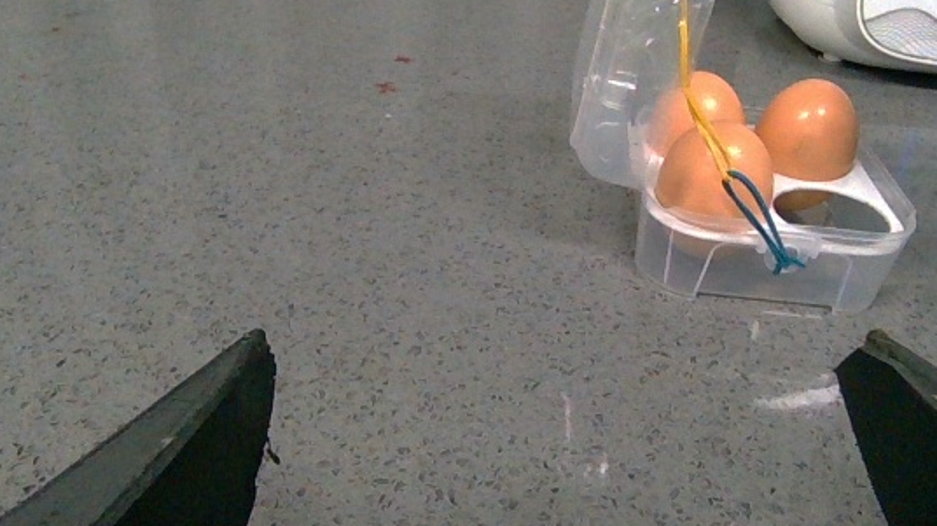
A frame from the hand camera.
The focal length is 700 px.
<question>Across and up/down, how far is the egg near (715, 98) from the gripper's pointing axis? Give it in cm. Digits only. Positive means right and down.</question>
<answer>(8.2, 3.4)</answer>
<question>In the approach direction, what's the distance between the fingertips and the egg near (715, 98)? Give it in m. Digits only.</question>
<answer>0.194</answer>
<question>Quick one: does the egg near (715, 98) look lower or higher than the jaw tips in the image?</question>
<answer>higher</answer>
